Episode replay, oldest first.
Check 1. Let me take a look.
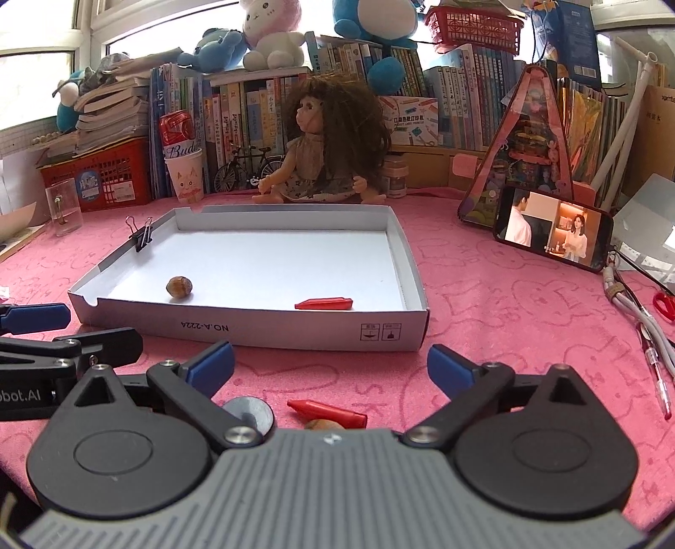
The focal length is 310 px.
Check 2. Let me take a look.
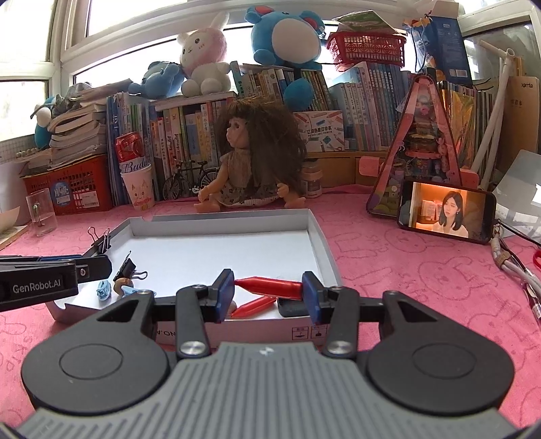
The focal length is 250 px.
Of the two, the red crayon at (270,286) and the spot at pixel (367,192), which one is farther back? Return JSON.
{"estimate": "spot at pixel (367,192)"}
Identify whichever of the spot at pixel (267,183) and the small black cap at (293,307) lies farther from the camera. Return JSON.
{"estimate": "spot at pixel (267,183)"}
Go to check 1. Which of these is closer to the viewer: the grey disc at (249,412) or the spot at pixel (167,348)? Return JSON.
{"estimate": "grey disc at (249,412)"}
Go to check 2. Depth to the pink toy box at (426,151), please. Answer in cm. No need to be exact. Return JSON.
{"estimate_cm": 34}
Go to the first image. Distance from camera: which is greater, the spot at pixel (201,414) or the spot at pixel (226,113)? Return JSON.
{"estimate": "spot at pixel (226,113)"}
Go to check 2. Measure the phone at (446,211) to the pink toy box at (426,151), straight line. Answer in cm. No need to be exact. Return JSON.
{"estimate_cm": 10}
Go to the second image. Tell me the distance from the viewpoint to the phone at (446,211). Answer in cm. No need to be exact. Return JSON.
{"estimate_cm": 31}
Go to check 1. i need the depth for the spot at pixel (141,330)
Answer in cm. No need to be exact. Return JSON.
{"estimate_cm": 21}
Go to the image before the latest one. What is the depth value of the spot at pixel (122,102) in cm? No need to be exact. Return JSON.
{"estimate_cm": 48}
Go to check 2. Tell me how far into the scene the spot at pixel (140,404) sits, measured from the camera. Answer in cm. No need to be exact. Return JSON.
{"estimate_cm": 3}
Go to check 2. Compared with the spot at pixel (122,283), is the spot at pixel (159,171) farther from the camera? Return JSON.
{"estimate": true}
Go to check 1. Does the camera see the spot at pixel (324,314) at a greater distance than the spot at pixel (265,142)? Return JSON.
{"estimate": false}
